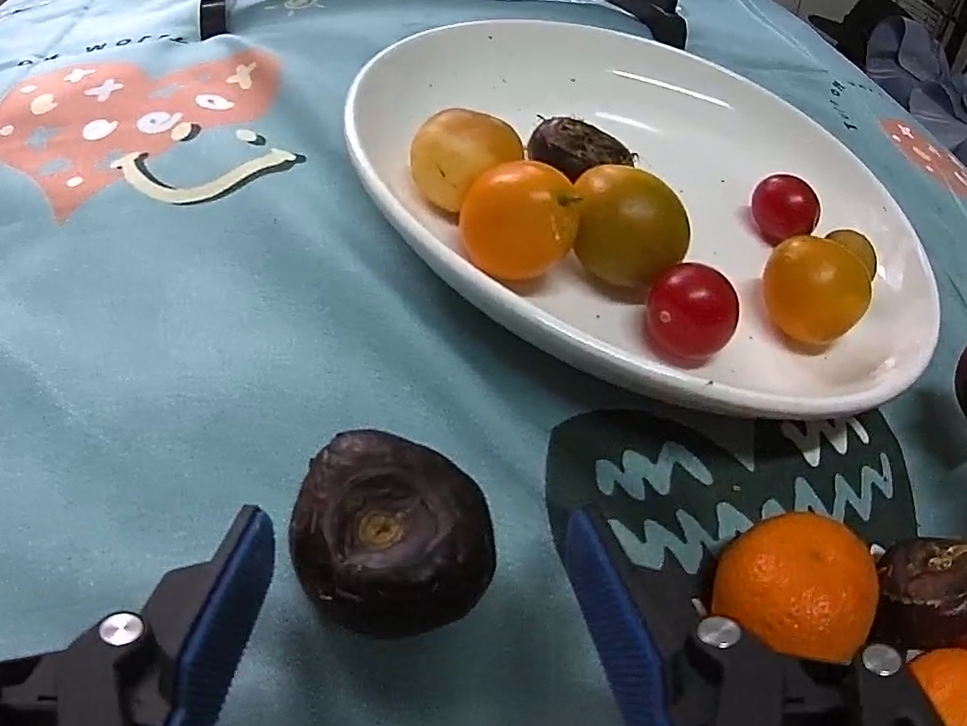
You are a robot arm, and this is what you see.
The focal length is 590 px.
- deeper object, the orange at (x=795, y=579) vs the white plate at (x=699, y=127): white plate
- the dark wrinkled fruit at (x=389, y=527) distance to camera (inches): 4.7
